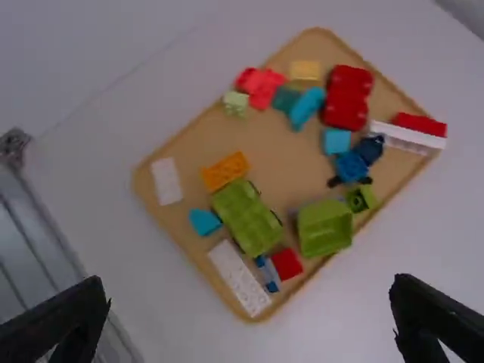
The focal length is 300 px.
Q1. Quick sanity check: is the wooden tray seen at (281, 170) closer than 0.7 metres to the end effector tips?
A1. yes

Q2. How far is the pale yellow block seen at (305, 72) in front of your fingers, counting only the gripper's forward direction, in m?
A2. 0.39 metres ahead.

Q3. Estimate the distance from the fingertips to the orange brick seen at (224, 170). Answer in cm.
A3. My estimate: 30 centimetres.

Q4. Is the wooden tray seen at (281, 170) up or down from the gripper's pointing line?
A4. The gripper should go down.

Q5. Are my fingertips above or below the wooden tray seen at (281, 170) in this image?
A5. The fingertips appear below the wooden tray seen at (281, 170) in the image.

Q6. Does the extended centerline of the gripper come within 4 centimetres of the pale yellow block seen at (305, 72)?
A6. no

